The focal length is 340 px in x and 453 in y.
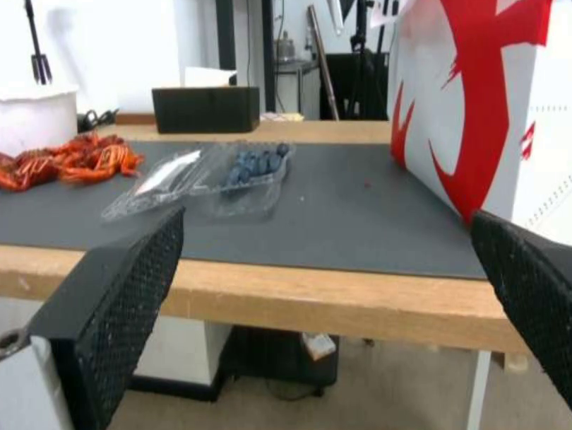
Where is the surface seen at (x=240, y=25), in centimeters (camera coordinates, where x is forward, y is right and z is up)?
(116.6, -15.7, 49.1)

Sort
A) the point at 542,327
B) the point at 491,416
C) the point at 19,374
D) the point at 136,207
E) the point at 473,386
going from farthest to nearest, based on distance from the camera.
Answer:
the point at 491,416, the point at 473,386, the point at 136,207, the point at 542,327, the point at 19,374

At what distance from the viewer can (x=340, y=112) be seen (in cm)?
272.2

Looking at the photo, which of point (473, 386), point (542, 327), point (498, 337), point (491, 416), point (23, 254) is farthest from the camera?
point (491, 416)

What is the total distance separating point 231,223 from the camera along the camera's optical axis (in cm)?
37.2

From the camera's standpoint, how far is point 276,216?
380 millimetres

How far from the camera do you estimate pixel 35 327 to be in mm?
71

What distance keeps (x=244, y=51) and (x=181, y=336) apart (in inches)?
30.59

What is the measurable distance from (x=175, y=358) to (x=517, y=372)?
4.119 feet

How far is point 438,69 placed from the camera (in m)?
0.345

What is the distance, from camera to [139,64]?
0.911m

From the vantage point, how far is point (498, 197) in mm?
279

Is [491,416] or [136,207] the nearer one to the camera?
[136,207]

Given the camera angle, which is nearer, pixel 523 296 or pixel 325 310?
pixel 523 296

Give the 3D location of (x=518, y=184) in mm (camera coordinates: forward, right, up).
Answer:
(259, 182, 18)

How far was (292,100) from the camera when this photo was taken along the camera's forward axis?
189.1 cm

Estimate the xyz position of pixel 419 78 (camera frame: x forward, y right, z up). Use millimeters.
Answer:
(386, 155, 119)

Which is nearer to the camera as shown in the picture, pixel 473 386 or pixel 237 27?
pixel 473 386

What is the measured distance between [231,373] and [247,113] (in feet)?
2.715

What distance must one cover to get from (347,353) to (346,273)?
1184 millimetres

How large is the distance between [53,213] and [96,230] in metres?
0.088

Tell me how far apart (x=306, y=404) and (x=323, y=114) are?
76.68 inches

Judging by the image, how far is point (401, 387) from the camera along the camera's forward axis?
123.0 cm
